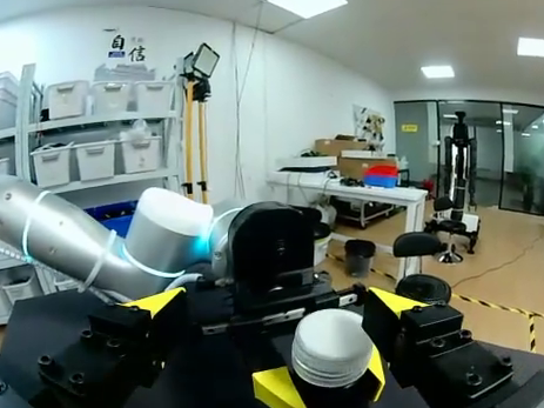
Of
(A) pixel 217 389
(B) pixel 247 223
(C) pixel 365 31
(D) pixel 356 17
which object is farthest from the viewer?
(C) pixel 365 31

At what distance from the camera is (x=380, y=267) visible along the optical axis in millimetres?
2015

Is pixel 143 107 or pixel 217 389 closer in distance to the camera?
pixel 217 389

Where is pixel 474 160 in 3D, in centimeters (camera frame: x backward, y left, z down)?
(-216.7, -237.1, -53.8)

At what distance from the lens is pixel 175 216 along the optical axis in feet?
0.95

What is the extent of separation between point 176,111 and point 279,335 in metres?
1.76

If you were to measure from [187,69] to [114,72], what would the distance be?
845 mm

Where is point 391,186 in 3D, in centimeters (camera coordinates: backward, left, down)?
(-181.1, -95.4, -14.6)

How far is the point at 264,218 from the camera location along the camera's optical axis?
18.0cm

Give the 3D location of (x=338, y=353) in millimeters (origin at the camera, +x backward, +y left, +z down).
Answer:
(-96, -31, 69)

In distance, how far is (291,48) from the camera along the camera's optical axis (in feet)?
9.13

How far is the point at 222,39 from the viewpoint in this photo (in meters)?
2.17

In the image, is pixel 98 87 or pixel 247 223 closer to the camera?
pixel 247 223

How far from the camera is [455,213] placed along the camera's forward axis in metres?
2.29

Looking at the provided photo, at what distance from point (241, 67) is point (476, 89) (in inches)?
185.09

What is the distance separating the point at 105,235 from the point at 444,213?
3079 millimetres

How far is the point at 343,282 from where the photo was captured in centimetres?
186.5

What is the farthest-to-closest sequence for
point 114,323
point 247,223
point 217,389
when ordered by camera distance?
1. point 217,389
2. point 247,223
3. point 114,323

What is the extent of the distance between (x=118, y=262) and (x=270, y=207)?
22.7cm

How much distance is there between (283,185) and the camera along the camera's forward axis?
235.9cm

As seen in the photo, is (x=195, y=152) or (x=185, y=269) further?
(x=195, y=152)

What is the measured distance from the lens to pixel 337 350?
0.10 m

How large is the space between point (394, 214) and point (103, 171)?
382.5cm
